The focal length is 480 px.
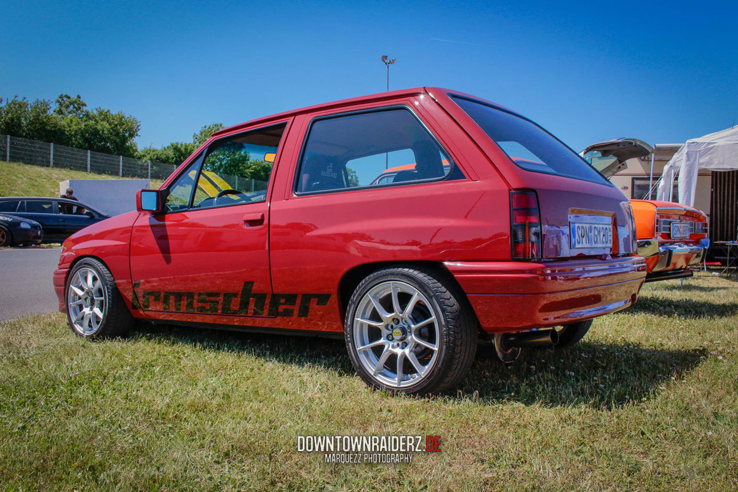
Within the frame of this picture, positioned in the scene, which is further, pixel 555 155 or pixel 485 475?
pixel 555 155

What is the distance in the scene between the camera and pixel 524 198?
7.36 ft

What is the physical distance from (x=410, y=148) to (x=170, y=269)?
6.51 ft

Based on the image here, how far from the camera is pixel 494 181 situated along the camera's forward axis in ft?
7.57

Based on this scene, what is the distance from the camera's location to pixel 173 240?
351 cm

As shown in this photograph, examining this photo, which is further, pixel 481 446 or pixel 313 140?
pixel 313 140

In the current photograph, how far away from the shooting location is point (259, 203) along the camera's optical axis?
3.12 m

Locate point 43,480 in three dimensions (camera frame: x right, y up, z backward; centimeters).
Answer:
(-118, -85, -175)

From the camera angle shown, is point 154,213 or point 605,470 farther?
point 154,213

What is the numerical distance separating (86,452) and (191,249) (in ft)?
5.39

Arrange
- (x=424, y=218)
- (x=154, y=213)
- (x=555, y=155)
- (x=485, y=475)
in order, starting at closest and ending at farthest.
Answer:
(x=485, y=475) → (x=424, y=218) → (x=555, y=155) → (x=154, y=213)

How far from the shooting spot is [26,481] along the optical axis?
68.6 inches

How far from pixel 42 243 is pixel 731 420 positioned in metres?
17.4

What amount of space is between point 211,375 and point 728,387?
292 cm

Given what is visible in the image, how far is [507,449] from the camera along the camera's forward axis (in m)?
1.98

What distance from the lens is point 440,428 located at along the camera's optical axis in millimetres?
2162

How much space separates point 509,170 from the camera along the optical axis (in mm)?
2316

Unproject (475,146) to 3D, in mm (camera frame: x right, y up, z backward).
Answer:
(536, 501, -2445)

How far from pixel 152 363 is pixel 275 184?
55.5 inches

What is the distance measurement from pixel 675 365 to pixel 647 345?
611 millimetres

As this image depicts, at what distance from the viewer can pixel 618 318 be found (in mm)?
4703

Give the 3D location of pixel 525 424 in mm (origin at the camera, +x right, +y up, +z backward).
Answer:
(716, -815, -2217)

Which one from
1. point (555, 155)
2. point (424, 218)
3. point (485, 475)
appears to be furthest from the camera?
point (555, 155)
